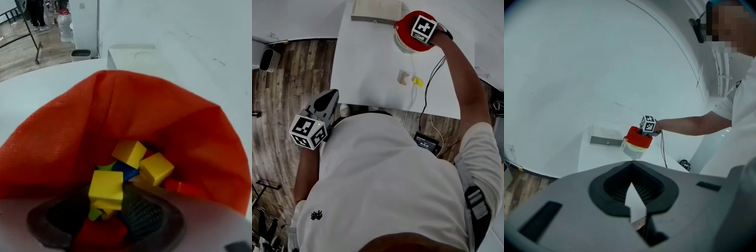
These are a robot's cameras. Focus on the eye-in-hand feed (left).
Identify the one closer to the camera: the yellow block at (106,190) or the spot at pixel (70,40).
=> the yellow block at (106,190)
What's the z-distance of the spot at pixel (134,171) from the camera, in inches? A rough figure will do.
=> 5 in
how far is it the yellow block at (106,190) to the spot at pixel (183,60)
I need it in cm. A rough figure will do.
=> 26 cm
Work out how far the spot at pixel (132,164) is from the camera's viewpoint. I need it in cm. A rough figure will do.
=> 12 cm
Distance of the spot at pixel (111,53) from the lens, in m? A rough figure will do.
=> 0.22 m
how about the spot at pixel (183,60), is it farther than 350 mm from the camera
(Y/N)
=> N
